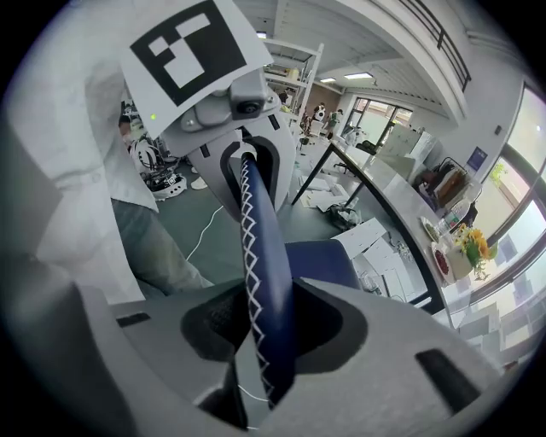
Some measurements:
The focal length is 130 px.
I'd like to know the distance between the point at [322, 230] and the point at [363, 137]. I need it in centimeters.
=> My estimate is 518.3 centimeters.
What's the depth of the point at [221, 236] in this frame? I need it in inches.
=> It's 38.7 inches away.
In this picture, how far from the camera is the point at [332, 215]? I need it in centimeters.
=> Maybe 132.0 centimeters.
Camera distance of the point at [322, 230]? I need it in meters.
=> Its depth is about 1.223 meters.
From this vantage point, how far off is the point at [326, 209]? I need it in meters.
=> It's 1.403 meters away.
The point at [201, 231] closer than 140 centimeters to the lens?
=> Yep
